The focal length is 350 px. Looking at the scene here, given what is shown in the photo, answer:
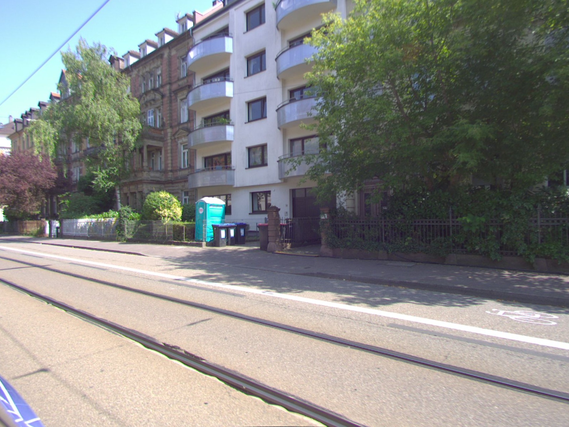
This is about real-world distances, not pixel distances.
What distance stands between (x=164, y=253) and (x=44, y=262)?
4336mm

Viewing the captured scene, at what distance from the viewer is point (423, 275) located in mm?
8228

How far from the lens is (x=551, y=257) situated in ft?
27.1

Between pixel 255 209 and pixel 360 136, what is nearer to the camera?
pixel 360 136

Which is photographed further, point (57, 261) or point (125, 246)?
point (125, 246)

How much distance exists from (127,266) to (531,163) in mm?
11748

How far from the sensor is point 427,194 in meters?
10.2

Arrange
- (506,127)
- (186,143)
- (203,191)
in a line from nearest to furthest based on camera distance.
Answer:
(506,127) < (203,191) < (186,143)

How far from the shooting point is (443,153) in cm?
982

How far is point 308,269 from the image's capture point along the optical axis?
32.7 feet

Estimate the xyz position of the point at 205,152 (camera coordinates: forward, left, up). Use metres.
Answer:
(25.94, 5.78, 4.35)

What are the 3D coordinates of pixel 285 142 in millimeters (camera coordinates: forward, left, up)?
(20953, -56, 4051)

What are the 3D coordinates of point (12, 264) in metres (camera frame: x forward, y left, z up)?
(12.15, 9.31, -1.71)

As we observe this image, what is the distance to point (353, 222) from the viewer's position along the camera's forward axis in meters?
12.2

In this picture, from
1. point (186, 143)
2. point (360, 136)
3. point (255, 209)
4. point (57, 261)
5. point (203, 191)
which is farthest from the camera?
point (186, 143)

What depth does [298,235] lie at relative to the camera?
1537 cm

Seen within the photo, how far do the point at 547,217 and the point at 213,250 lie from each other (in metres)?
11.9

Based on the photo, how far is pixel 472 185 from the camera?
9.76 m

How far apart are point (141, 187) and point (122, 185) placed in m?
3.21

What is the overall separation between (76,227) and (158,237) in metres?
11.2

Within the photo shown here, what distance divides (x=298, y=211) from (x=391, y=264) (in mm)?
11125

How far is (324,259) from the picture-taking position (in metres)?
11.5

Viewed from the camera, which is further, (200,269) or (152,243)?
(152,243)
